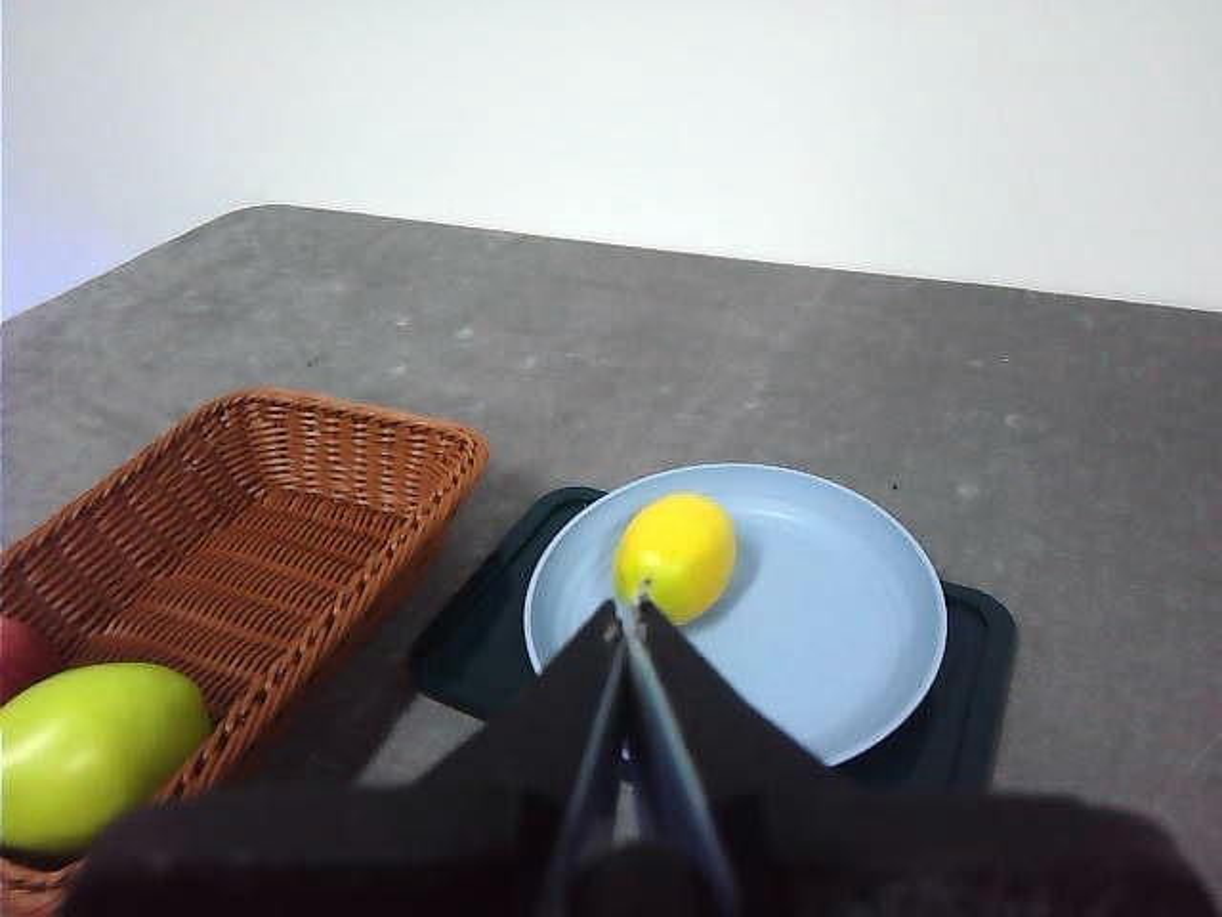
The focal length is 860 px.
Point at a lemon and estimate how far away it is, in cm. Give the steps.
Location: (676, 549)
Opposite edges: (625, 532), (731, 577)
Span in the image = √((731 - 625)² + (577 - 532)²) = 115 px
Actual span ≈ 5.7 cm
Depth = focal length · actual span / span in the image = 860 · 5.7 / 115 = 42.6 cm
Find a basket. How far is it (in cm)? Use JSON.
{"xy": [256, 539], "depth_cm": 50.7}
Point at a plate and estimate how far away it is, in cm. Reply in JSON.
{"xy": [825, 631], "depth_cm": 42.0}
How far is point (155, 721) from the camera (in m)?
0.337
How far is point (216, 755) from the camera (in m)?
0.325
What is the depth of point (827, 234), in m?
0.749
